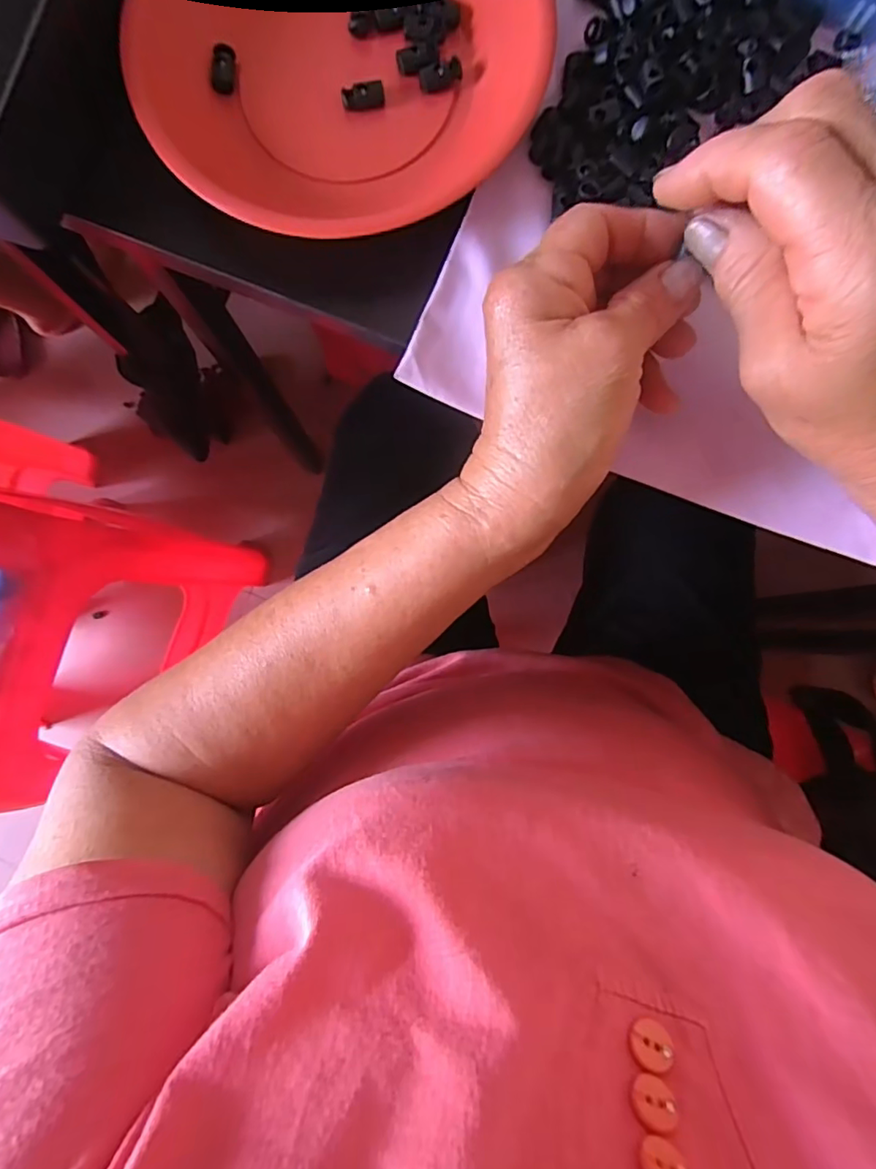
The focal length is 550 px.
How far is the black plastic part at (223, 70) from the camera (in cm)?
27.3
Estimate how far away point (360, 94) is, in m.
0.264
